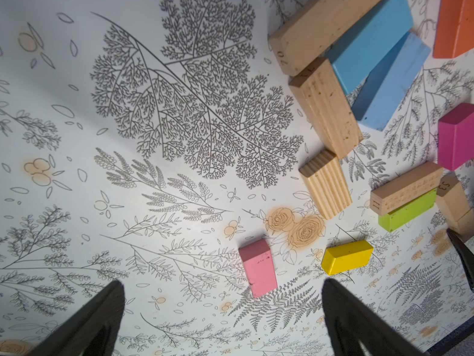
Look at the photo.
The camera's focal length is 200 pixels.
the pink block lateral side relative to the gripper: right
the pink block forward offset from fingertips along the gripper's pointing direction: 0.077 m
